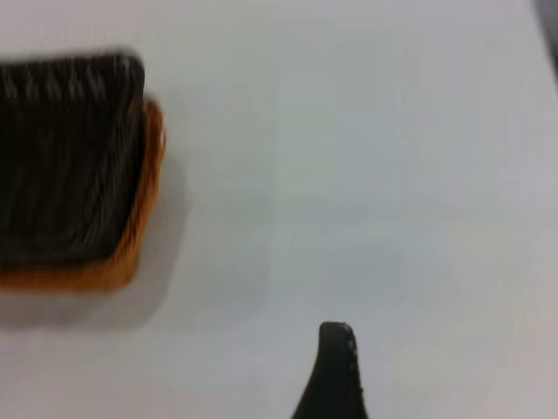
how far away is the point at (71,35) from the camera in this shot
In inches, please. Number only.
26

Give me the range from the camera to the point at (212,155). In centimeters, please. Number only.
57

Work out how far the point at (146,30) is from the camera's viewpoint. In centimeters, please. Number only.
66

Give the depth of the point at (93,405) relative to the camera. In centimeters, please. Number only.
45

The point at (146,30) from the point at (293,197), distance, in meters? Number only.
0.30

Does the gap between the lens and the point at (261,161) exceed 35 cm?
Yes

